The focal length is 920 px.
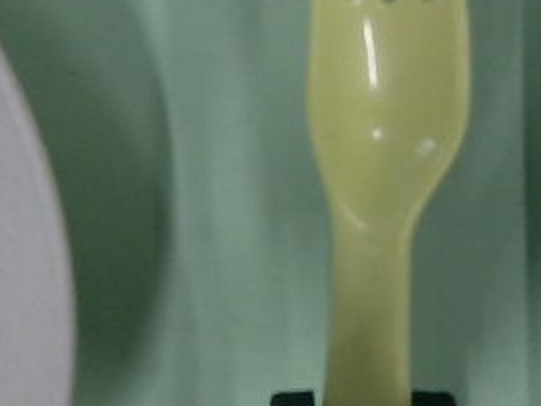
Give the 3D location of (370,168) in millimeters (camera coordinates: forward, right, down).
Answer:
(150, 16, -6)

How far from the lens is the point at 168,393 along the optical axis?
181 millimetres

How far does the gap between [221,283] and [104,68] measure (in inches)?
1.79

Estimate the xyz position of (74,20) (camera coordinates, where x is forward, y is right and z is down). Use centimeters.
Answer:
(16.3, -3.5, -3.2)

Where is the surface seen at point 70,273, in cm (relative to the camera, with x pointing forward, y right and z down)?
(16.3, -3.5, 1.2)

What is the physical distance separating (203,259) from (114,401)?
0.107 feet

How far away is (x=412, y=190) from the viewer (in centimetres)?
15.0

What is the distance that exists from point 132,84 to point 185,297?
41 mm

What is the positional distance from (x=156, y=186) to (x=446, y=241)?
55mm

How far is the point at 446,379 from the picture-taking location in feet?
0.593

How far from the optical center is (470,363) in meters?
0.180

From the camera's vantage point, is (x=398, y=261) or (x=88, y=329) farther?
(x=88, y=329)

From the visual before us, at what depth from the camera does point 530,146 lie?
6.65 inches

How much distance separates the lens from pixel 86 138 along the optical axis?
6.62 inches

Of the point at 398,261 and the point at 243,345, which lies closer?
the point at 398,261

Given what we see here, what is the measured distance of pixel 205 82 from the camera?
16.6 cm

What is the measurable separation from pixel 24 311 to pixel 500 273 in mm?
88

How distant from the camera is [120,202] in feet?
0.562

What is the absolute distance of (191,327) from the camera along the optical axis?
6.99 inches
